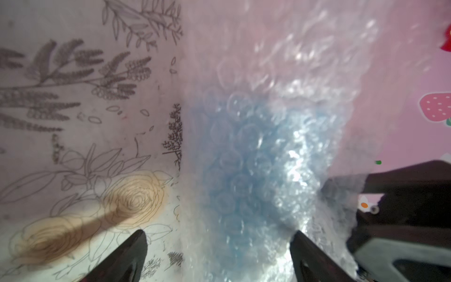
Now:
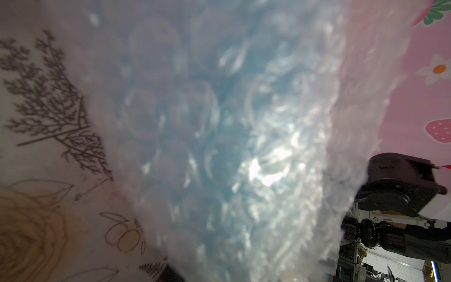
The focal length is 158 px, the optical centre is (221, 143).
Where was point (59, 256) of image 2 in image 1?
[155, 211]
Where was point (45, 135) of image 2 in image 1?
[172, 150]
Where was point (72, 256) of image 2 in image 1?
[159, 214]
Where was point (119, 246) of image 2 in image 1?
[177, 217]
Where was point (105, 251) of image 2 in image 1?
[171, 217]
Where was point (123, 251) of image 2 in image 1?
[178, 220]
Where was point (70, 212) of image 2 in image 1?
[167, 191]
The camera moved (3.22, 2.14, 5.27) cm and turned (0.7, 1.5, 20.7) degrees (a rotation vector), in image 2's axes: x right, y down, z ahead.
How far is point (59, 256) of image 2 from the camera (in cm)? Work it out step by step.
Same point in image 1: (155, 211)
Lens distortion: small, but non-square pixels can throw off triangulation
Estimated depth ~ 6.2 cm
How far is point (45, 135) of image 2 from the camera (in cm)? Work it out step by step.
Same point in image 1: (172, 150)
Lens distortion: small
With the camera's turn undone = (172, 150) rotated by (-0.7, -1.5, -20.7) degrees = (174, 170)
Shift in x = 174 - 45 = 129 px
Pixels from centre = 174 - 221 = -47 px
Depth = (focal length * move right - pixels from centre * move ahead) / shift = (158 * 3.22 - (-47) * 5.27) / 129 = (508.76 - (-247.69)) / 129 = 756.45 / 129 = 5.9 cm
